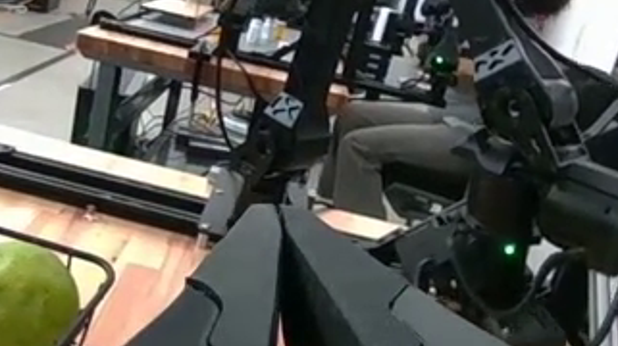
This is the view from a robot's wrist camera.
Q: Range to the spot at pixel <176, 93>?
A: 2493 mm.
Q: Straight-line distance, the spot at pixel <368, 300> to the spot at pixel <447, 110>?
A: 2130 mm.
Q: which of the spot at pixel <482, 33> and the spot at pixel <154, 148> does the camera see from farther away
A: The spot at pixel <154, 148>.
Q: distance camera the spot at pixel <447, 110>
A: 2143 mm.
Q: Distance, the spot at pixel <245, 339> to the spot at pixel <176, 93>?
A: 2513 mm.
